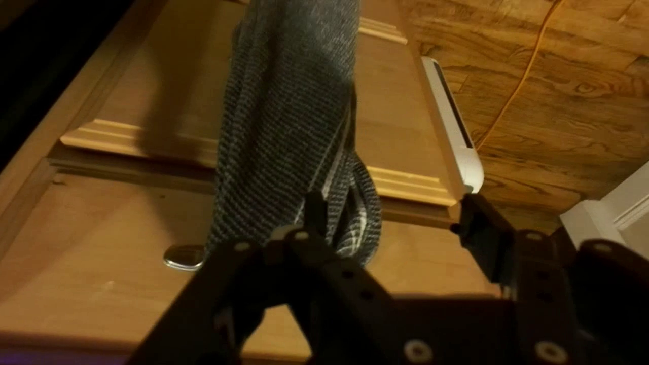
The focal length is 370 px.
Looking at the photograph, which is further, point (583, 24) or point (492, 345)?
point (583, 24)

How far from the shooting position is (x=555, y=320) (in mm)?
80

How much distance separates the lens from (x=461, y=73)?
113.9 centimetres

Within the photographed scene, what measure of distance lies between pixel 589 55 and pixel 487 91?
28.2 centimetres

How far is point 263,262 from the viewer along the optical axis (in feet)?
0.392

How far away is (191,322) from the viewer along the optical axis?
0.317ft

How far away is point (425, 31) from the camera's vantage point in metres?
1.035

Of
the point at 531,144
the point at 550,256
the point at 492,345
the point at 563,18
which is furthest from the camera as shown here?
the point at 531,144

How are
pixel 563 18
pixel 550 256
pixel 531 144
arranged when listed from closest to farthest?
1. pixel 550 256
2. pixel 563 18
3. pixel 531 144

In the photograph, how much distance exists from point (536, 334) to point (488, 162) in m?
1.489

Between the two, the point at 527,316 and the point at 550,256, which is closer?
the point at 527,316

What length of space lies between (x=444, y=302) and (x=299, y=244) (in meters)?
0.047

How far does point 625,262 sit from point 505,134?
4.451 feet

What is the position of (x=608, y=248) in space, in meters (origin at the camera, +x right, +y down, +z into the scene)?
(0.084, 0.019, 0.111)

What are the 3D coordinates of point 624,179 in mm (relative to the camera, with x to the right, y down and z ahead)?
(1217, -18, 1519)

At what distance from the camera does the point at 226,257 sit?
4.83 inches

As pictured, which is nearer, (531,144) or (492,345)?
(492,345)

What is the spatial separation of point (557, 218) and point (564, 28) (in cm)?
101.7

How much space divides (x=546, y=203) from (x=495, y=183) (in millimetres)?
311

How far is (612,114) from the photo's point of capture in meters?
1.246

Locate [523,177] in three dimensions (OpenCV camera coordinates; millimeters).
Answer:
(795, -24, 1501)

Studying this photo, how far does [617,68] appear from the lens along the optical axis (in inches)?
43.55

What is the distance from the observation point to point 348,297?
0.091 m
